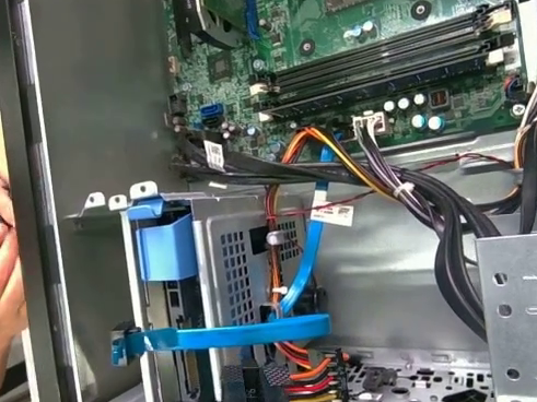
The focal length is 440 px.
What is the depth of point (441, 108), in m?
0.26
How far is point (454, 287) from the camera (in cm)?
17.5
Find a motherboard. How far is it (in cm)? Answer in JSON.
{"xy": [398, 44], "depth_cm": 26.9}
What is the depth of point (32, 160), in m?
0.23
